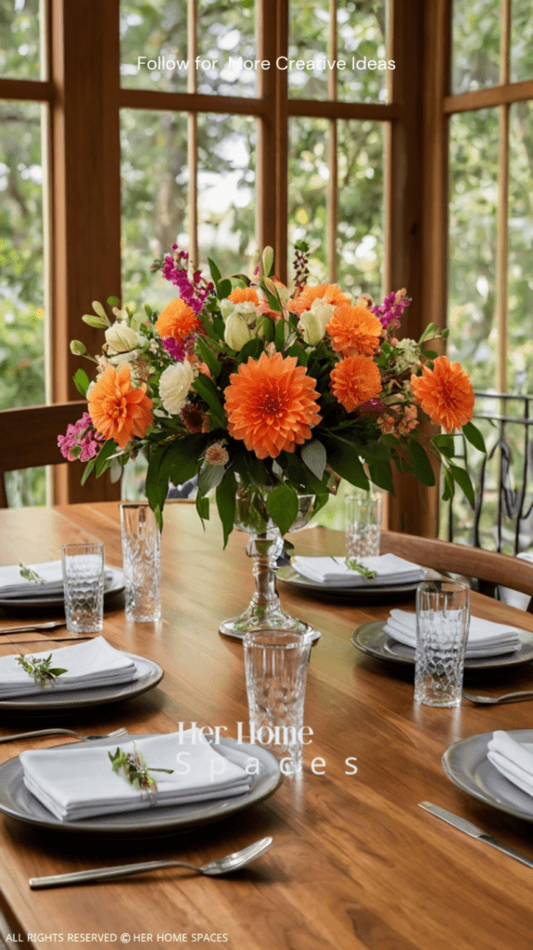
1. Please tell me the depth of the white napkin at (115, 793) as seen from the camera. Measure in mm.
1550 mm.
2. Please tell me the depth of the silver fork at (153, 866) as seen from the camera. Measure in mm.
1486 mm.
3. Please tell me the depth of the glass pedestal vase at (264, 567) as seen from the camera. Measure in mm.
2062 mm.
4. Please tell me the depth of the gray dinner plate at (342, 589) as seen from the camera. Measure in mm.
2301 mm.
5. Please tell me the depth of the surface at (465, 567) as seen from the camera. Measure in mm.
2581 mm.
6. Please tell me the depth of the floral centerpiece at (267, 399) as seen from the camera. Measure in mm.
1834 mm.
